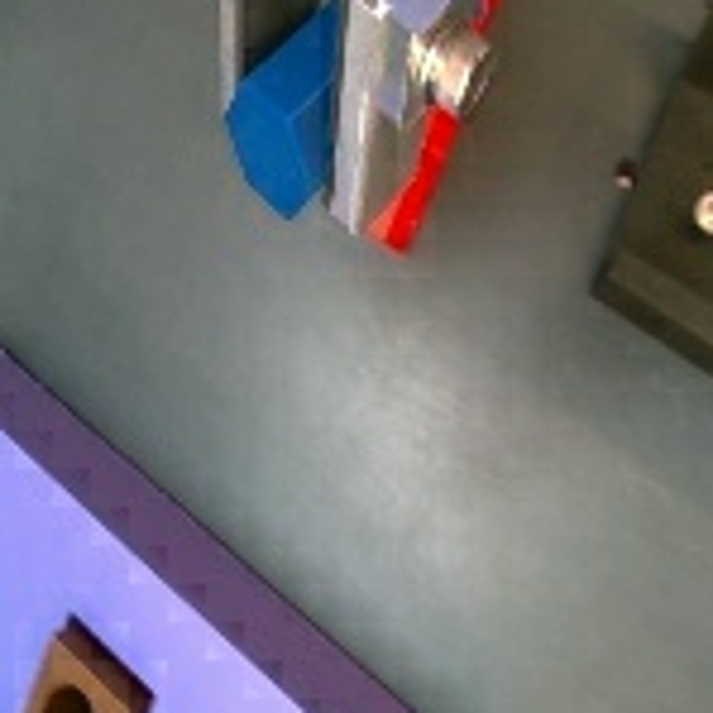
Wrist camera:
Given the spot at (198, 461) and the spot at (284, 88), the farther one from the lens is the spot at (198, 461).
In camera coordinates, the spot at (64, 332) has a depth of 0.289 m.
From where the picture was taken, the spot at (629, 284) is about 0.219 m away.
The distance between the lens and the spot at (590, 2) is 0.255 m.
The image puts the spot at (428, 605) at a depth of 0.262 m.
